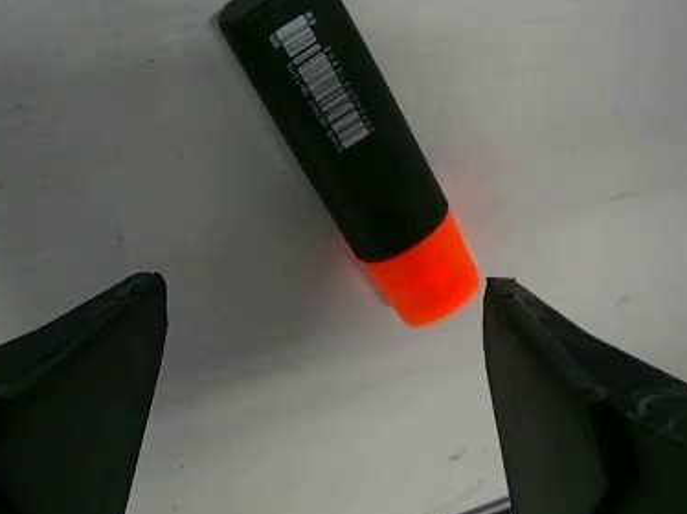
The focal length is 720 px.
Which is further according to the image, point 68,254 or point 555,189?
point 555,189

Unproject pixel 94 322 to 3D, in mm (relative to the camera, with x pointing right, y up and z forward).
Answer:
(-39, -10, 114)

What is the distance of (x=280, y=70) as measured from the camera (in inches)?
5.72

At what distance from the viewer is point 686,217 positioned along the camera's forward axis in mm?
249

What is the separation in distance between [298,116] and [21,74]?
56mm

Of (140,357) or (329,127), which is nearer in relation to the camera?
(140,357)

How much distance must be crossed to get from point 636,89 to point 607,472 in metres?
0.15

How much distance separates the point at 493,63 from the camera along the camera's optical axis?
17.8cm

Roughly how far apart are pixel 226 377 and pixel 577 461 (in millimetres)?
138

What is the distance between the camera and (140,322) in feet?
0.44

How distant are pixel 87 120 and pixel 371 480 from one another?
0.584ft

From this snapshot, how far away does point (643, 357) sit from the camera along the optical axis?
295 millimetres

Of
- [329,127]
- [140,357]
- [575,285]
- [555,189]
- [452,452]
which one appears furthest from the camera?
[452,452]

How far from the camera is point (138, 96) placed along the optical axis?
0.490ft

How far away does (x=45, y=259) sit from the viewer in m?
0.17

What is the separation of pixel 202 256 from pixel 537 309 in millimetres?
91

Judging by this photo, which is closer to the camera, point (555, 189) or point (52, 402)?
point (52, 402)

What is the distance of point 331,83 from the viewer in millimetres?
150

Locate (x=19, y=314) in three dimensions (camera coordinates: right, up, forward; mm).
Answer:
(-77, -14, 171)

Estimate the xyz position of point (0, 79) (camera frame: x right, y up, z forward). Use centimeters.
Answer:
(-6.6, 3.4, 13.7)

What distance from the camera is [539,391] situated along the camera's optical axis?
10.4 cm

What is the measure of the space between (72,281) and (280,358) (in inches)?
2.64

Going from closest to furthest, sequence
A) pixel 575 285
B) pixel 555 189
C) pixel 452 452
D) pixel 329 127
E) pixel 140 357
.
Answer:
1. pixel 140 357
2. pixel 329 127
3. pixel 555 189
4. pixel 575 285
5. pixel 452 452
